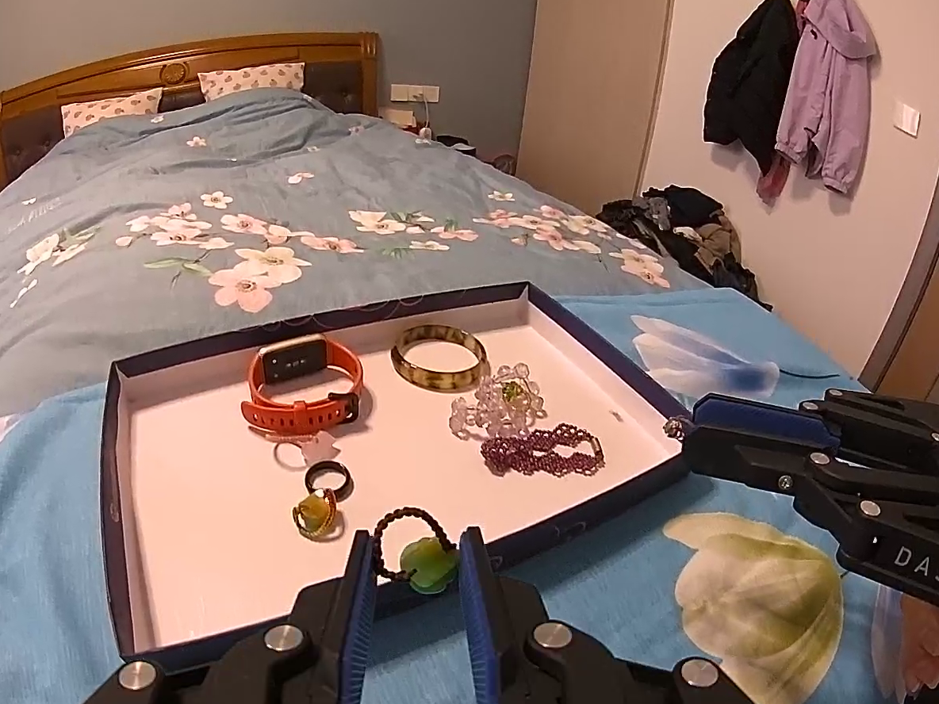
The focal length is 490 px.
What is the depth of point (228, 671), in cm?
6.8
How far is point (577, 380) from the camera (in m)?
0.316
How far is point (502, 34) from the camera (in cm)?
189.4
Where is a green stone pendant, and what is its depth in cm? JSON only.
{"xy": [424, 558], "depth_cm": 12.2}
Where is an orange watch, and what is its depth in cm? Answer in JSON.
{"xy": [297, 357], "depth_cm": 28.2}
